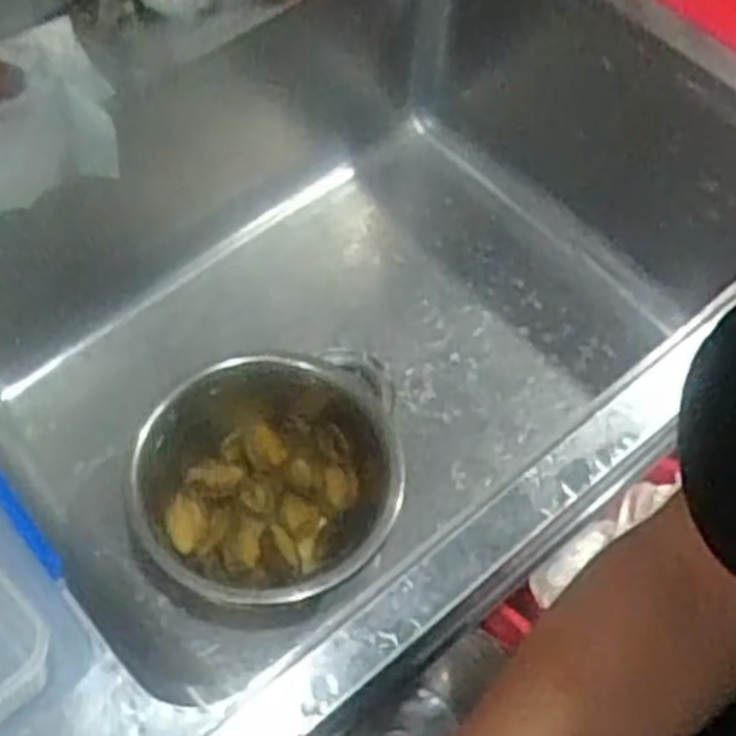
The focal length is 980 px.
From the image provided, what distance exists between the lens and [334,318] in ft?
3.76

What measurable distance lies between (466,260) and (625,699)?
30.09 inches

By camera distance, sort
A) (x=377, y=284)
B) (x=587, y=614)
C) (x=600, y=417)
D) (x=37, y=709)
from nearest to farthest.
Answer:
(x=587, y=614), (x=37, y=709), (x=600, y=417), (x=377, y=284)

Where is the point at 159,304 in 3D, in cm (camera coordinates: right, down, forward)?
(-23.2, -7.0, 108.3)

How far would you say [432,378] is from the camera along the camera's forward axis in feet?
3.51

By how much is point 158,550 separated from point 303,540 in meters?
0.15

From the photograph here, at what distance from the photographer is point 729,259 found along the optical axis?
101.3cm

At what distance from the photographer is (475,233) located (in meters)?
1.16

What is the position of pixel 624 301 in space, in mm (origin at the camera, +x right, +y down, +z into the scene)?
(280, -72, 1081)

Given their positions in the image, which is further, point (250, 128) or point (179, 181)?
point (250, 128)

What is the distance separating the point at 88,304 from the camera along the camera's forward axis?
3.377 feet

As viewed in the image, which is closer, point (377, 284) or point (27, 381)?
point (27, 381)

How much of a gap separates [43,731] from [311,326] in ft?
2.03

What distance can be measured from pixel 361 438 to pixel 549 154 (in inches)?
15.25

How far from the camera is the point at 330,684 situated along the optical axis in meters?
0.62

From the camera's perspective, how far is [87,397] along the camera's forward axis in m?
1.05

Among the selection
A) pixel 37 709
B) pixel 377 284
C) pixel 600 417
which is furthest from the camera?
pixel 377 284

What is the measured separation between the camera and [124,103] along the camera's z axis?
0.92 metres

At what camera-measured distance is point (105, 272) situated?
1.02 meters

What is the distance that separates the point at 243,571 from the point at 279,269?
0.38 metres

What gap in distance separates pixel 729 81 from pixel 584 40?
153 millimetres

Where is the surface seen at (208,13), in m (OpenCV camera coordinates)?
(-0.152, -0.335, 0.928)

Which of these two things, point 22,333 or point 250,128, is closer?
point 22,333
